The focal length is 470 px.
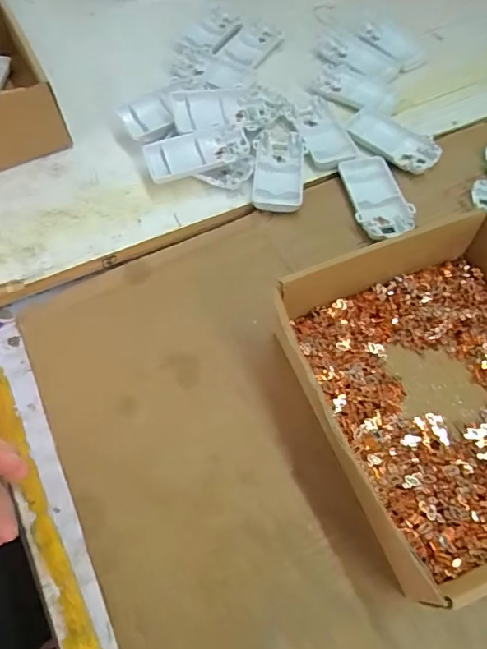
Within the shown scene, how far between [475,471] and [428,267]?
0.524ft

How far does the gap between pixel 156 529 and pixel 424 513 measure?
0.173m

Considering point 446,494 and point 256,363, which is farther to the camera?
point 256,363

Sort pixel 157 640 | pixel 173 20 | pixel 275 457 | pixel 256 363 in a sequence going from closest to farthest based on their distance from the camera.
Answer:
pixel 157 640 → pixel 275 457 → pixel 256 363 → pixel 173 20

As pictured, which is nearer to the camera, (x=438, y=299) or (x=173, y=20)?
(x=438, y=299)

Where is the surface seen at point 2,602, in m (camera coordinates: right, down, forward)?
(-0.242, 0.279, 0.470)

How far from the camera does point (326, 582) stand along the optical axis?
29.8 cm

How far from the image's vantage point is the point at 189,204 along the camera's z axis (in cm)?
43.8

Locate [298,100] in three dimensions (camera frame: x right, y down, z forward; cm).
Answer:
(5.8, -23.7, 49.5)

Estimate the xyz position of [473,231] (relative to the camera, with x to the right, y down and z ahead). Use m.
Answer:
(0.176, -0.072, 0.359)

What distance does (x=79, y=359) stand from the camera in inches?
15.22

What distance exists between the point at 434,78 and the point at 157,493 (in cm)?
51.7

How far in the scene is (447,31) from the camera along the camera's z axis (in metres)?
0.565

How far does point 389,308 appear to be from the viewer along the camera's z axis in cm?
37.1

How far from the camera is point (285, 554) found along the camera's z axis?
1.008 feet

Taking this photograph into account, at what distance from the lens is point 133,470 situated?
1.108 ft

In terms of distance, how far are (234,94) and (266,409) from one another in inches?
12.61

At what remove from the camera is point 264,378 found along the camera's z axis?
371 mm

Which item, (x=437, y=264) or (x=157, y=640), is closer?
(x=157, y=640)

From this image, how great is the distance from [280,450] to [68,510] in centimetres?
15.7

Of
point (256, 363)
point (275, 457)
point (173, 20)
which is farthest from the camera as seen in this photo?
point (173, 20)

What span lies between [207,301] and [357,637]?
26.0 centimetres

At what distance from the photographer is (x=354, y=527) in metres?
0.312
